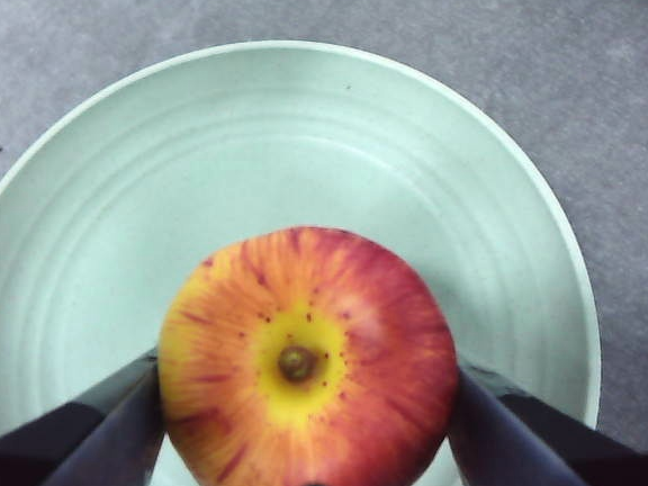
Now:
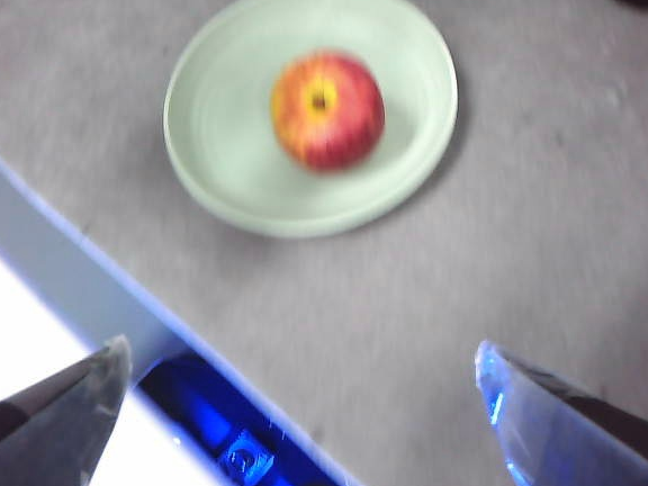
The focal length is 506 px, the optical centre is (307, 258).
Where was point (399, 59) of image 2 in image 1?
[453, 224]
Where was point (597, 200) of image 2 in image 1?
out of view
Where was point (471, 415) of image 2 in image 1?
out of view
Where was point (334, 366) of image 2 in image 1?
out of view
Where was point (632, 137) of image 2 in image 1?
out of view
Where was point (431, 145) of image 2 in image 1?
hidden
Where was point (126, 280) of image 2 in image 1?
out of view
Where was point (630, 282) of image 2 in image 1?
out of view
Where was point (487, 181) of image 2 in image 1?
out of view
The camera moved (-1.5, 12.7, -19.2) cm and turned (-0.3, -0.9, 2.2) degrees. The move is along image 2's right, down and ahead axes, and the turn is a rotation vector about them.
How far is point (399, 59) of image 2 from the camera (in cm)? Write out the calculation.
In image 1: (453, 224)
Lens distortion: small
Without the rotation = (453, 224) rotated by (0.3, 0.9, -2.2) degrees = (460, 215)
Disparity in y = 215 − 59 = 156 px
Pixels from centre = 215 − 258 = -43 px
Depth = (focal length × move down − pixels from centre × move ahead) / disparity = (506 × 12.7 − (-43) × (-19.2)) / 156 = (6426.2 − 825.6) / 156 = 5600.6 / 156 = 35.9 cm
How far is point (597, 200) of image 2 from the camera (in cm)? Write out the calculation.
In image 1: out of view, so can't triangulate
Depth ≈ 31.6 cm
